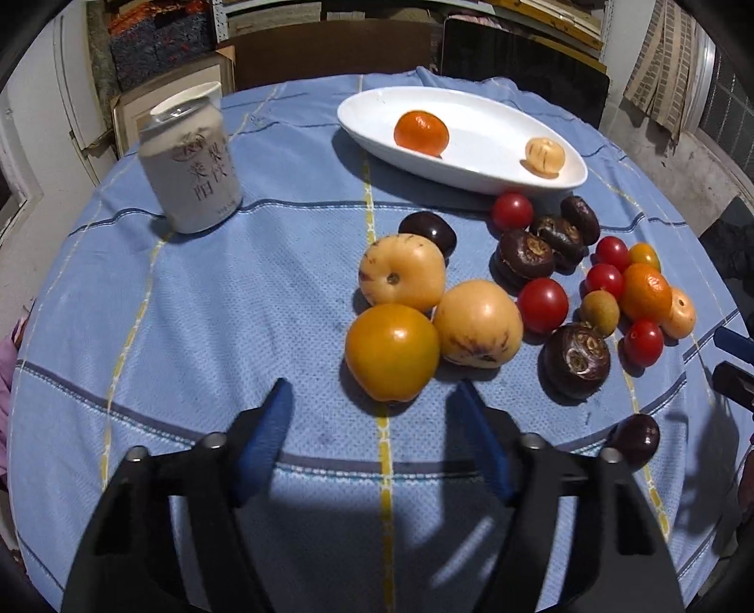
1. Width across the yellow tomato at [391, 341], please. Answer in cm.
3.7 centimetres
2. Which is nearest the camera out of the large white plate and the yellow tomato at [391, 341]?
The yellow tomato
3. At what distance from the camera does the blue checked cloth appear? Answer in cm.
13.4 centimetres
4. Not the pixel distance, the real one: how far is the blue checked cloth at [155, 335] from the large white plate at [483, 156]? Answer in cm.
30.4 centimetres
